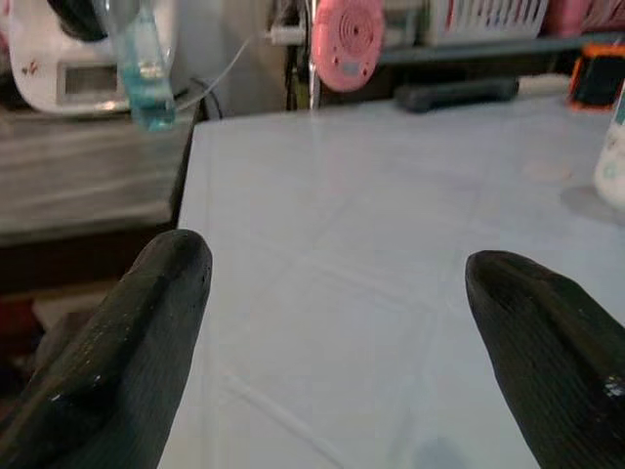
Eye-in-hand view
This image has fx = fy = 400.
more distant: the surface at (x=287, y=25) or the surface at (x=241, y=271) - The surface at (x=287, y=25).
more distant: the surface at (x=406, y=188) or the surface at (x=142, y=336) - The surface at (x=406, y=188).
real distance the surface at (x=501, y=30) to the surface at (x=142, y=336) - 0.80 m.
